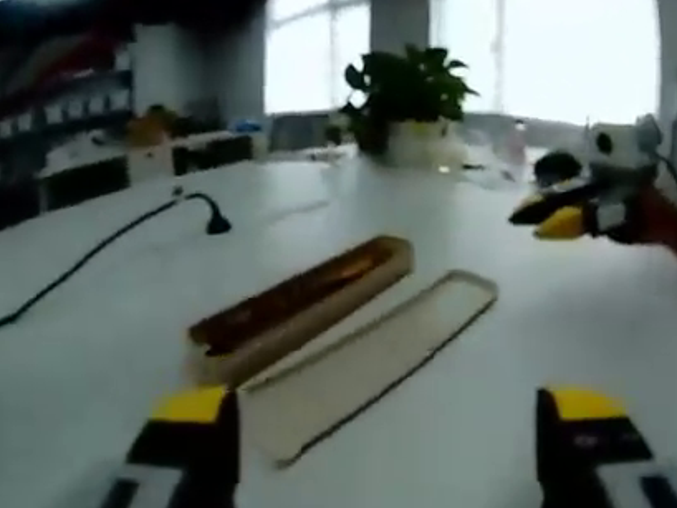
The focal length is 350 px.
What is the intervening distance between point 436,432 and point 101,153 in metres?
3.005

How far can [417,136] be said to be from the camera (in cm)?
84.2

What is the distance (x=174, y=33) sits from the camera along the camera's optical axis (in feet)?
12.559

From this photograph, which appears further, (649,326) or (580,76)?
(580,76)

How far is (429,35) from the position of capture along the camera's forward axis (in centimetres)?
230.8

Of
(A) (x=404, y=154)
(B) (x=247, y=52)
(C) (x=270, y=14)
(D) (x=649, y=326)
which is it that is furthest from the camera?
(B) (x=247, y=52)

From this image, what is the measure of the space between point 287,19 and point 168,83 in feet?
6.328

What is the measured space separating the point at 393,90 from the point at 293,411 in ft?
2.928

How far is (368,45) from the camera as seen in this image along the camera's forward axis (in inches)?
108.98

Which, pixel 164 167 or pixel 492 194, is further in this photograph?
pixel 164 167

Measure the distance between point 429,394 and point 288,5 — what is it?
4.327 meters

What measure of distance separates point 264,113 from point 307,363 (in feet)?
14.239

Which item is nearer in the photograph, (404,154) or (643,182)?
(643,182)

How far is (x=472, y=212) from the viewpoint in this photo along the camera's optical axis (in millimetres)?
534

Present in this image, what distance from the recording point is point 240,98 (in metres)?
4.239

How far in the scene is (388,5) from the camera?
2450 millimetres

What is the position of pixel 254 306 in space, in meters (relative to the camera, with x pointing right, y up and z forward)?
(-0.063, -0.039, 0.251)

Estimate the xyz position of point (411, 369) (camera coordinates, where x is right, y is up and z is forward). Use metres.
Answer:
(0.045, -0.075, 0.211)

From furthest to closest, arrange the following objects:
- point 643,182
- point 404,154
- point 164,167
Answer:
point 164,167
point 404,154
point 643,182

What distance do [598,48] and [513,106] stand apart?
2.580 feet

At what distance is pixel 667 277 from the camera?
283 mm

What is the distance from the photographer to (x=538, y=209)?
30.2 cm

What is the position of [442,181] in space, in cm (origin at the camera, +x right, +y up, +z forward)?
(23.6, 16.7, 75.5)
